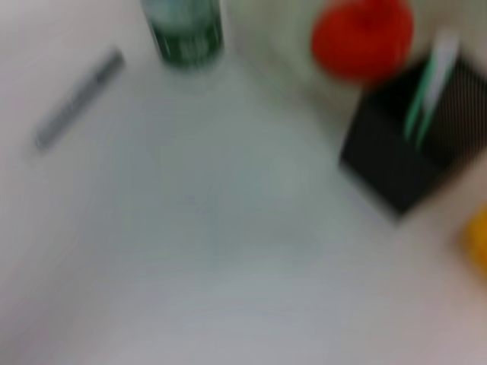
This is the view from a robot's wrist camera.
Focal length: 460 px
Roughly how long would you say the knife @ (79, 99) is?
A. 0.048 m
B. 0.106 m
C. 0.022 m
B
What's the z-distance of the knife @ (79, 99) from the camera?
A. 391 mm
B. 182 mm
A
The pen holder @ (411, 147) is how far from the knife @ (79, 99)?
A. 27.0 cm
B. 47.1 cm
A
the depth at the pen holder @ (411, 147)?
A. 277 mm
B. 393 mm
A
